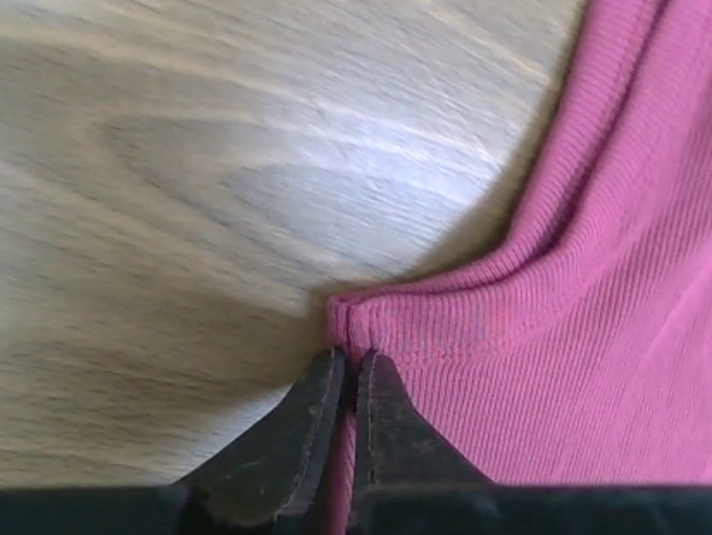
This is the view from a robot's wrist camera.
[request] How far does pixel (197, 152) lie from the point of view of this shot? A rough figure will do.
[reply] ~13 centimeters
[request] what is distance between pixel (135, 258) and pixel (543, 180)
A rough figure will do.
[reply] ~9 centimeters
[request] Of pixel (137, 254) and pixel (543, 180), which sits deeper in the scene?
[reply] pixel (543, 180)
[request] Compare the depth of pixel (135, 258) and pixel (461, 321). Which is farther?
[reply] pixel (461, 321)
